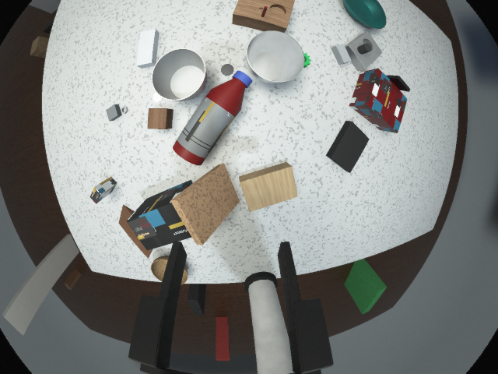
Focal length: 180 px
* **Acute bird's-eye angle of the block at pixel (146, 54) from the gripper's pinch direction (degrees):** 89
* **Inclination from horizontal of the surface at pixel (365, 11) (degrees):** 1
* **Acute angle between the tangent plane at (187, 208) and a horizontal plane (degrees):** 56
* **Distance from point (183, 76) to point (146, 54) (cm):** 8.3
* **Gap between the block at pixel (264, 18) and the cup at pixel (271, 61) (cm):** 3.0
